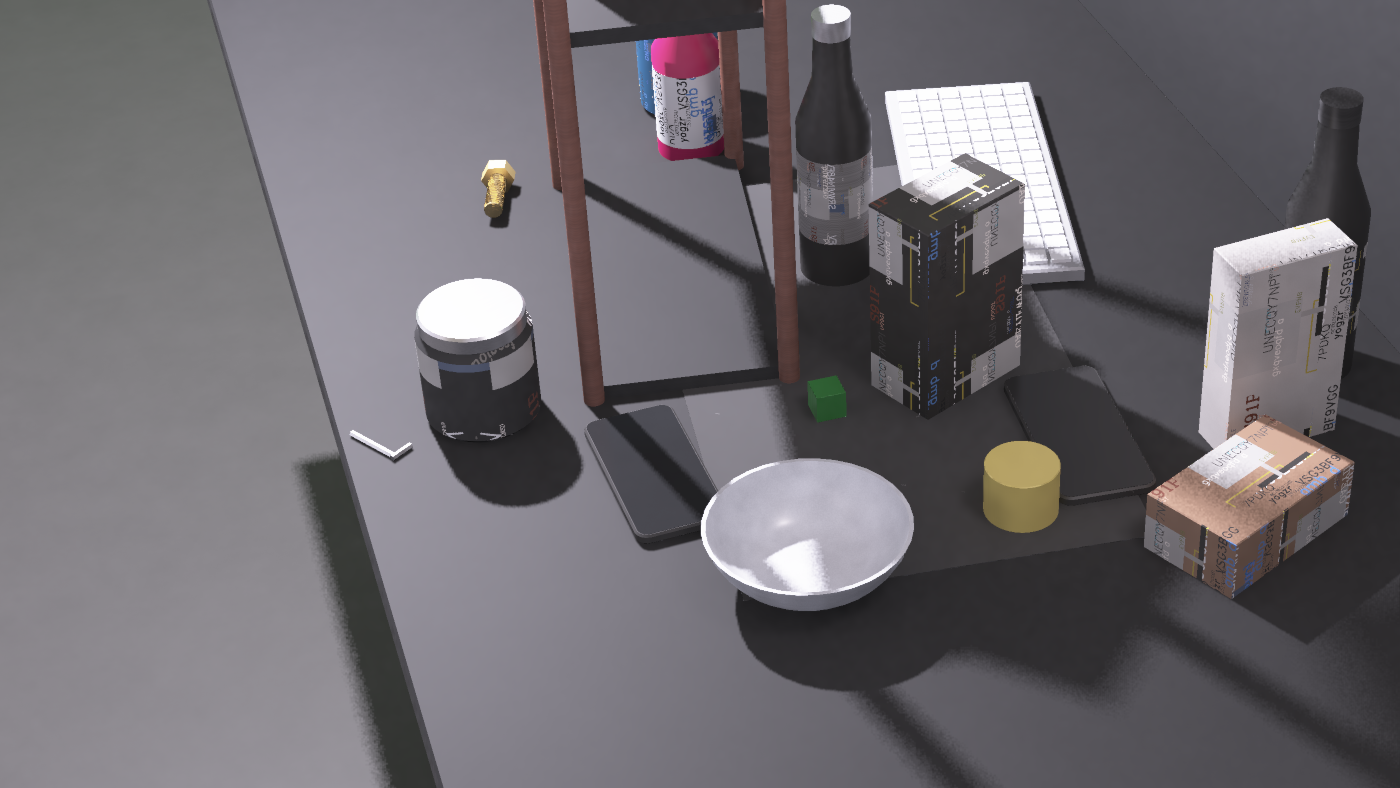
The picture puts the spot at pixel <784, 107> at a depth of 176 cm.
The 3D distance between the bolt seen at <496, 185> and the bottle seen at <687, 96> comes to 18 cm.
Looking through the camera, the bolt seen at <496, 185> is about 213 cm away.
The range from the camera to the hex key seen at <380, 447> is 187 cm.
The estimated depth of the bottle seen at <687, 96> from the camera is 213 cm.
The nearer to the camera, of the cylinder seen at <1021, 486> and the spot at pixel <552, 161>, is the cylinder seen at <1021, 486>.
